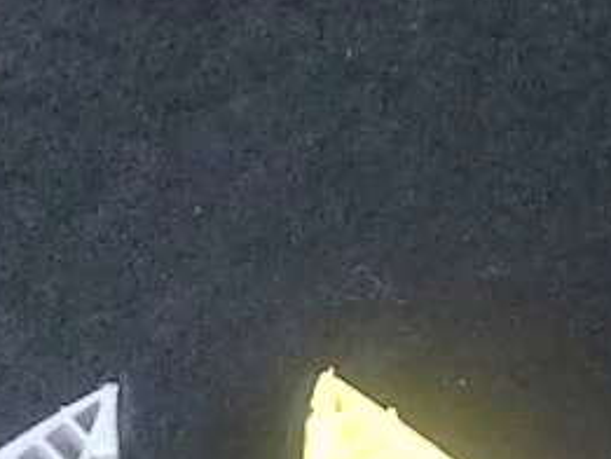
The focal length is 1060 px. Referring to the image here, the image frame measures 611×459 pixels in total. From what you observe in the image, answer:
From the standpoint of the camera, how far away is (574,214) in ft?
0.62

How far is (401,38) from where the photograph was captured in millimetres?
188

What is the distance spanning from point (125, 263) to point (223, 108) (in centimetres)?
3.1

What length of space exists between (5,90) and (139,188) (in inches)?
1.06

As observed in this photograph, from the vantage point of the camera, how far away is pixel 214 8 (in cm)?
18.2

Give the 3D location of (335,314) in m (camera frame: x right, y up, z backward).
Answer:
(0.005, -0.014, -0.176)

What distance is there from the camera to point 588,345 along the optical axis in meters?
0.18

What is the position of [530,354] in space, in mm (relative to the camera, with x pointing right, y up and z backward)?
(38, -21, -182)

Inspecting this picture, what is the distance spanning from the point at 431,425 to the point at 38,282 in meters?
0.07

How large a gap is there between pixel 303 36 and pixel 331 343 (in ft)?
0.17

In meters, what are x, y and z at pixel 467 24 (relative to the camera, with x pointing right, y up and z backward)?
(0.028, 0.036, -0.191)

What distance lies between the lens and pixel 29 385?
0.16 m

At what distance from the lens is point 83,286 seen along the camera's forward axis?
0.17 meters

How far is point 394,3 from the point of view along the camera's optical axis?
18.9 centimetres

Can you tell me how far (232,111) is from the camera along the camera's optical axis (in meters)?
0.18

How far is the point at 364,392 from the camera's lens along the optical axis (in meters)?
0.17

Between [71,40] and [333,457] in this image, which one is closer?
[333,457]

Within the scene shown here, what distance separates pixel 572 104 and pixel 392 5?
0.120 feet
